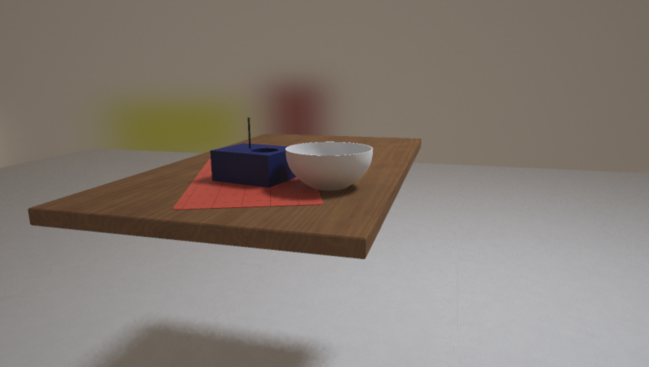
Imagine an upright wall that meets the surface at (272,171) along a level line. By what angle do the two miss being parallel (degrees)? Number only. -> 0
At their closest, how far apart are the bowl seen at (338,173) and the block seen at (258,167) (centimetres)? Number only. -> 1.5
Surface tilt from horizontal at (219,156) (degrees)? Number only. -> 90
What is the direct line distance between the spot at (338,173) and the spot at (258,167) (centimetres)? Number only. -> 15.9
